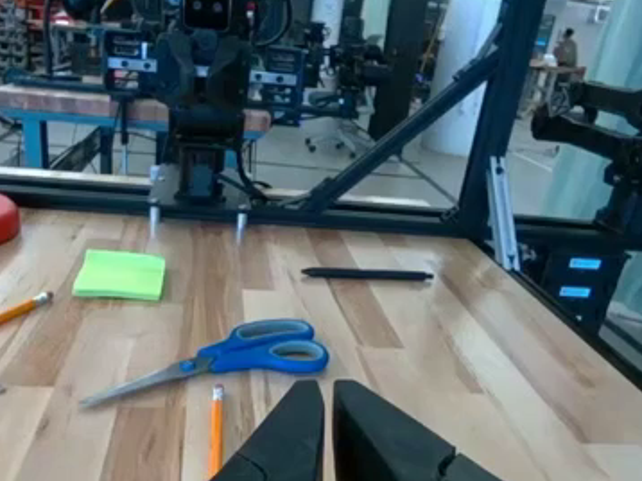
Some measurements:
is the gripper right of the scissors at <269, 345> yes
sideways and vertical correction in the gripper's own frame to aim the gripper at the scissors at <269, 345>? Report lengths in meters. Shift 0.022 meters left and 0.125 meters down.
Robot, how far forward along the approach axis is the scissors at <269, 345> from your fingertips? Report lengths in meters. 0.316 meters from the fingertips.
